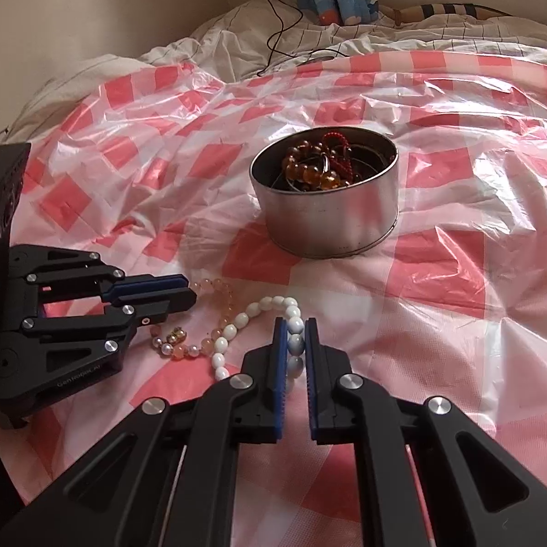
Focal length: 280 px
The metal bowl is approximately 9 centimeters in width.
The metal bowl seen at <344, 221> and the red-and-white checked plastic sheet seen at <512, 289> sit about 10 centimeters from each other.
